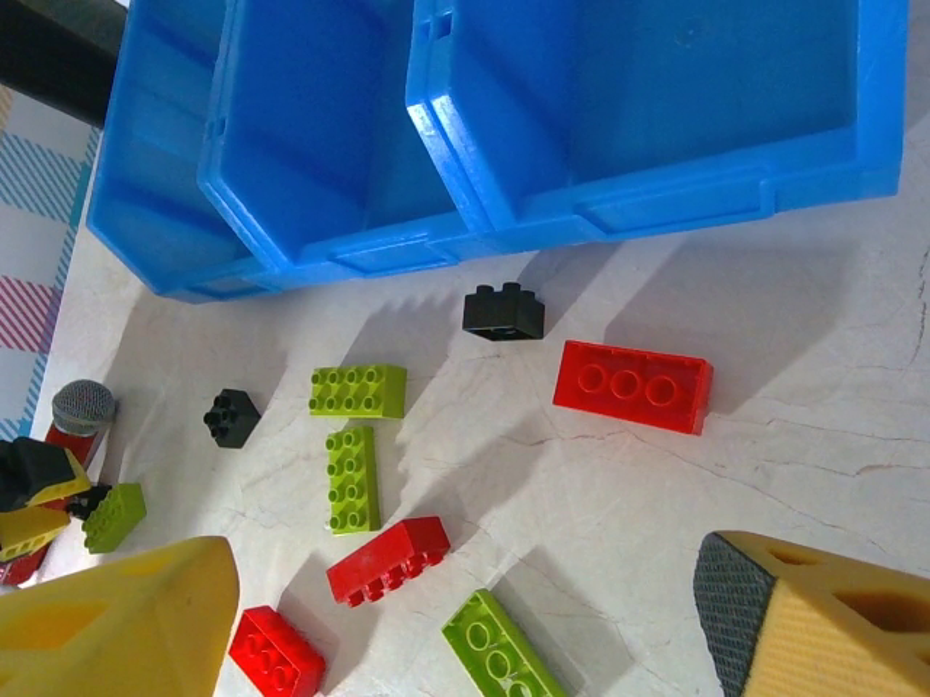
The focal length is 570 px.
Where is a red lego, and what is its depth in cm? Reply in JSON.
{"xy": [647, 388], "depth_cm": 24.6}
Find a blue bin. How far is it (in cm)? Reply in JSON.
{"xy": [592, 119], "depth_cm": 30.7}
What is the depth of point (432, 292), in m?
0.354
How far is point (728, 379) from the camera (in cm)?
24.8
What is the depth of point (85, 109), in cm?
48.6
